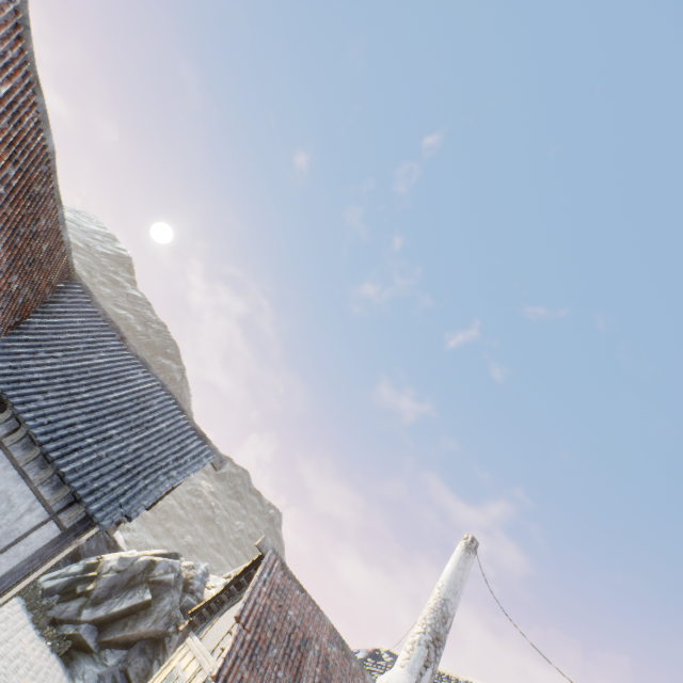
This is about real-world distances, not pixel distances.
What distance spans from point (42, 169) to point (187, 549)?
6878 centimetres

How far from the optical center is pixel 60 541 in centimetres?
685

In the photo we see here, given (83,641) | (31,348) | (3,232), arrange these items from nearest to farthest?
(3,232)
(31,348)
(83,641)

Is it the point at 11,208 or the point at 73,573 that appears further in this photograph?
the point at 73,573

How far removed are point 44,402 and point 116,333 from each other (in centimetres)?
364

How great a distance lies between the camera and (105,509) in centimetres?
683

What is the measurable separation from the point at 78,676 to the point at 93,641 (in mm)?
1046

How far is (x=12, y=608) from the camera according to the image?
10.8 meters

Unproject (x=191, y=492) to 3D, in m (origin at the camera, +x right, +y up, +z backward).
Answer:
(-35.07, -35.32, -79.88)

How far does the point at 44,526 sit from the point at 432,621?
12058mm

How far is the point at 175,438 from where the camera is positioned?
31.6 ft

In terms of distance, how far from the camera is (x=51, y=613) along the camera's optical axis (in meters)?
12.7

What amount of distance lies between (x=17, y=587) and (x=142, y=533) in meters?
52.5

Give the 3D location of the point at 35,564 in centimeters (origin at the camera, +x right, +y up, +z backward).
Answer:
(-589, -429, -658)

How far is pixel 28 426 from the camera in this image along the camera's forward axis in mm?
6754

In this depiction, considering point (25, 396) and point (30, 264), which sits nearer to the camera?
point (25, 396)

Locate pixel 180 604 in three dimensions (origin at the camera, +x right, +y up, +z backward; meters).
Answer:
(-6.93, -11.34, -14.73)

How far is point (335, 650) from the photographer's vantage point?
10.0 metres

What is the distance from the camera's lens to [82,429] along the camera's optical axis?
299 inches

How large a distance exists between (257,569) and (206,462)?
3.90 metres

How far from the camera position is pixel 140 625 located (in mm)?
13172

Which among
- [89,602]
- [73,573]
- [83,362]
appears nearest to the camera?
[83,362]

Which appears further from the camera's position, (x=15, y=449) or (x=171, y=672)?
(x=171, y=672)
